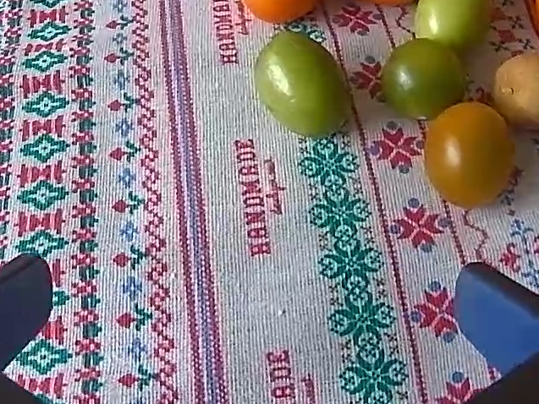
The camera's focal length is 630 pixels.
- To keep the green fruit at 298,79 from colliding with the small yellow fruit at 528,84, which sideways direction in the image should it not be moved, right or left?
= right
- If this photo were mirrored left-to-right, would the green fruit at 298,79 then appear to the left of the small yellow fruit at 528,84?
= no
